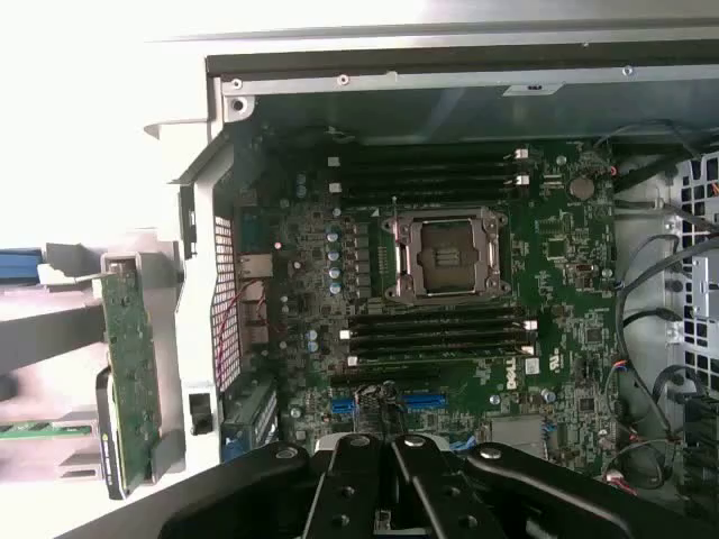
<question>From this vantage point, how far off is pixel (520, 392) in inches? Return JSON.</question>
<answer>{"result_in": 14.5}</answer>
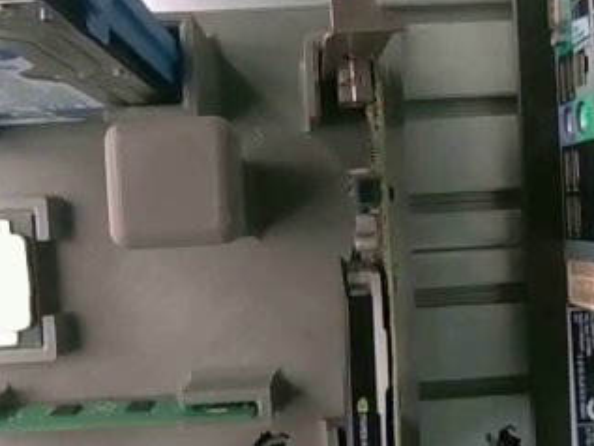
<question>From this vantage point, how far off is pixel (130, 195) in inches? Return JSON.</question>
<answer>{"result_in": 6.6}</answer>
